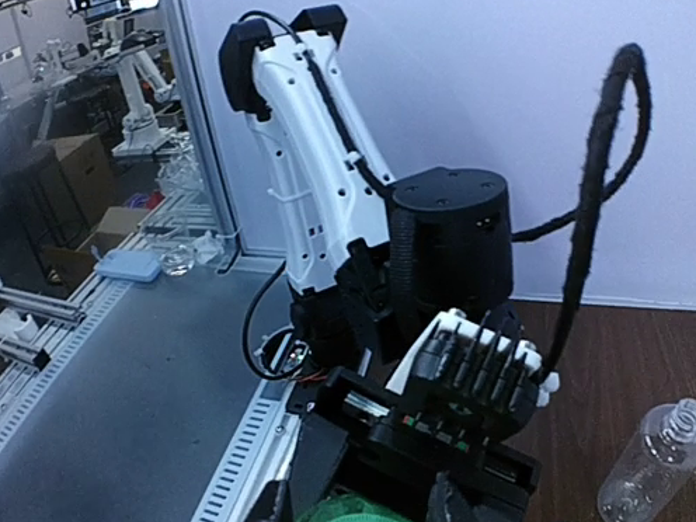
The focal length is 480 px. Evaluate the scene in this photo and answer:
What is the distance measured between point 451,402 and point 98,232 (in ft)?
6.054

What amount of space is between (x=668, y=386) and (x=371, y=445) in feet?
1.707

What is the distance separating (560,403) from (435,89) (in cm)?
41.6

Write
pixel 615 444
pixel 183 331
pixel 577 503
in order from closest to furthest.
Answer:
1. pixel 577 503
2. pixel 615 444
3. pixel 183 331

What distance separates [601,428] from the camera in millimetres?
473

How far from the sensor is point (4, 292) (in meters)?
0.799

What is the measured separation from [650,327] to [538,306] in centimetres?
17.2

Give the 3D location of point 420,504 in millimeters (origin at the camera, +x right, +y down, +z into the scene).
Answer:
(29, 98, 174)

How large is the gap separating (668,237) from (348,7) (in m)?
0.550

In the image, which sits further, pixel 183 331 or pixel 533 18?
pixel 183 331

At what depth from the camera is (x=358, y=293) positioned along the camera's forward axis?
304 millimetres

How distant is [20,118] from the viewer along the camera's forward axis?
2788mm

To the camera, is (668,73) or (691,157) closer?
(668,73)

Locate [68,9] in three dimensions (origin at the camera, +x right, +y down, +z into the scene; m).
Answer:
(-2.329, -2.076, 3.096)

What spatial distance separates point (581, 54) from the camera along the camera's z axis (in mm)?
488

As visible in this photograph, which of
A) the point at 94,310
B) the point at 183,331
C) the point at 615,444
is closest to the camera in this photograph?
the point at 615,444

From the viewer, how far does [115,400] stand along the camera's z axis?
591mm

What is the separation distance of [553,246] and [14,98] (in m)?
3.588

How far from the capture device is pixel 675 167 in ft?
1.738

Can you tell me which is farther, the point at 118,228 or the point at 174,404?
the point at 118,228

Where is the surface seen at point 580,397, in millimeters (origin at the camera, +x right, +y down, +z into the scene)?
(280, 166, 513)

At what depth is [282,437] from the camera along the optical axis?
527 millimetres

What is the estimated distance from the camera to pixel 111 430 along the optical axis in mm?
549
